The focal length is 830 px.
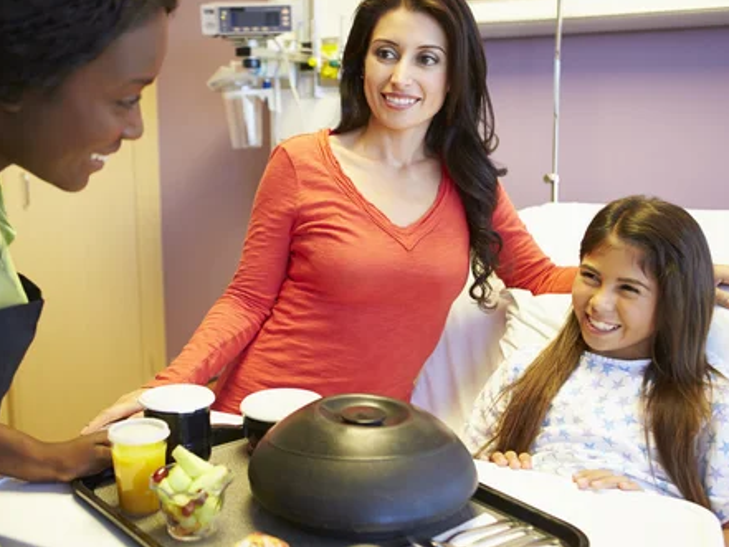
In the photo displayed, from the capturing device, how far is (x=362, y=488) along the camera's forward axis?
2.73ft

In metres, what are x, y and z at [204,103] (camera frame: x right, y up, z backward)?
(-0.54, 0.57, -2.78)

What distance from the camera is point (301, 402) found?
1.11 meters

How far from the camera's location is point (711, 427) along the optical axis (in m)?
1.39

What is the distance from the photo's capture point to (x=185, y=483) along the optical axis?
88cm

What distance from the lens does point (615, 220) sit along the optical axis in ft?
4.87

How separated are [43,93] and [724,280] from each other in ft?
4.24

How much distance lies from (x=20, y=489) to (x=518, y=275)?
3.71 ft

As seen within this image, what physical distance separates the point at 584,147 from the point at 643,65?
0.80 ft

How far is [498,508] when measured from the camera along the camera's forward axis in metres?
0.99

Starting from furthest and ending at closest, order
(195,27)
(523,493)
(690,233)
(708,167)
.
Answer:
(195,27)
(708,167)
(690,233)
(523,493)

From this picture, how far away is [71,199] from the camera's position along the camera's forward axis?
9.89 ft

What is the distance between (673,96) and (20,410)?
8.24 ft

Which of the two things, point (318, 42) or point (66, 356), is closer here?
point (318, 42)

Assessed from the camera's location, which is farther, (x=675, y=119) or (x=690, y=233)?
(x=675, y=119)

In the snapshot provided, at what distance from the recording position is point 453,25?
164 centimetres

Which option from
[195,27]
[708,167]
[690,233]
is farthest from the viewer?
[195,27]

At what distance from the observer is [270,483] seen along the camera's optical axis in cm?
87

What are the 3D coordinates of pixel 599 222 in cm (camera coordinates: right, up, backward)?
(42, 9, -152)

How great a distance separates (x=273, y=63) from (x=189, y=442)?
1620 millimetres

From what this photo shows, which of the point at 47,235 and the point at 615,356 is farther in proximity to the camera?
the point at 47,235

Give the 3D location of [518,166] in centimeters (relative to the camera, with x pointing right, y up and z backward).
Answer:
(42, 29, -230)

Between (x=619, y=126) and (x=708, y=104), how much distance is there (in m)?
0.21
